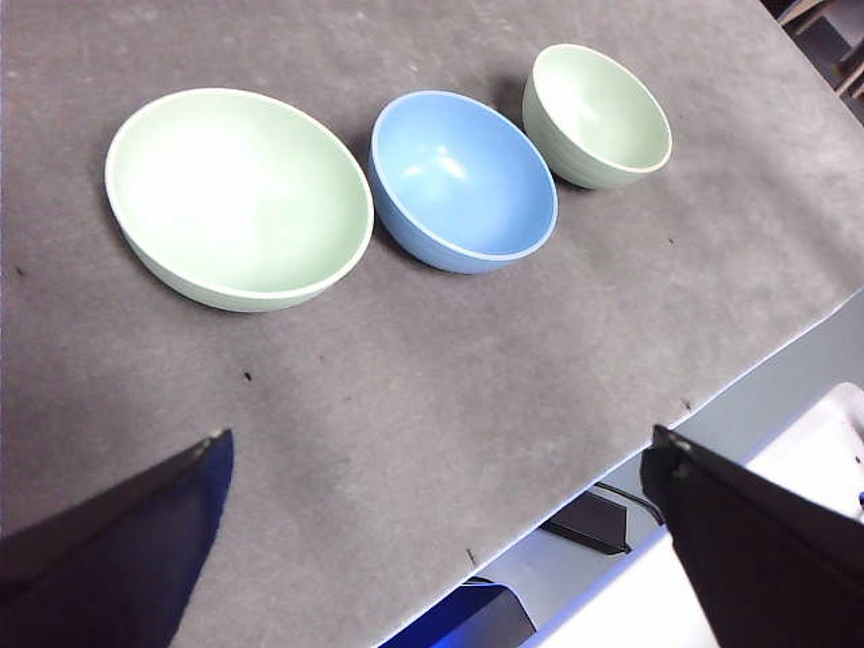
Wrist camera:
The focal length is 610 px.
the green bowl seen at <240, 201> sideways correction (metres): left by 0.125
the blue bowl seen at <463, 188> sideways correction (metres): right by 0.017
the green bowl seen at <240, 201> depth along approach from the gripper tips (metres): 0.272
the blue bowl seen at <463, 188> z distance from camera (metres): 0.466
